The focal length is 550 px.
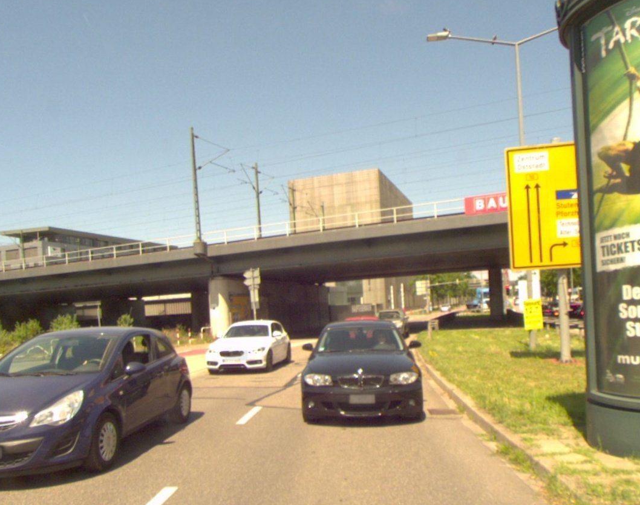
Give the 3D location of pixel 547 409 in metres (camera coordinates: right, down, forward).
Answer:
(3.21, 2.23, 7.56)

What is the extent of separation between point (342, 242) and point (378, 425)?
96.9 ft

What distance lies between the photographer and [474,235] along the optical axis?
33583mm

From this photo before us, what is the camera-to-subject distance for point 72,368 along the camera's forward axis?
7.24 m

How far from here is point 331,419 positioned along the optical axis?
7064mm

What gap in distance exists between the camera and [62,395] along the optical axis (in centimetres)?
537

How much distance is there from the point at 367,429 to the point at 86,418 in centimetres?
389

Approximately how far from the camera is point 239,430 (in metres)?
7.79

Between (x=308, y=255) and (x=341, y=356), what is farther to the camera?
(x=308, y=255)

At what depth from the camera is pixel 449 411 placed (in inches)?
349

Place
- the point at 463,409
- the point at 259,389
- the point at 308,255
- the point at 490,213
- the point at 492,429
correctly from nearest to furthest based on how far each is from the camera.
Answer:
the point at 492,429 < the point at 463,409 < the point at 259,389 < the point at 490,213 < the point at 308,255

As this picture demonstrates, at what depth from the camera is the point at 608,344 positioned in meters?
4.90

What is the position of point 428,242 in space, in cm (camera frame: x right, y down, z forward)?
(680, -51, 3475)

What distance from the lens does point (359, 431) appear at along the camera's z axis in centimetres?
748

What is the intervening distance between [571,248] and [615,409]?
937 centimetres

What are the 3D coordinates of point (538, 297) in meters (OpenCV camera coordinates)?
(6.71, 1.43, 16.86)

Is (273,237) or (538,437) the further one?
(273,237)

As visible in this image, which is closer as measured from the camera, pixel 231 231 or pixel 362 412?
pixel 362 412

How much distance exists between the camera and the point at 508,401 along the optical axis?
8.38m

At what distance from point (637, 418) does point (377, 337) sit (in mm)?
5392

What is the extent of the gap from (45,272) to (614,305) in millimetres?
48894

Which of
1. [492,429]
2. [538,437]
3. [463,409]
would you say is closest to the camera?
[538,437]

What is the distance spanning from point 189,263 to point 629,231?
39968mm
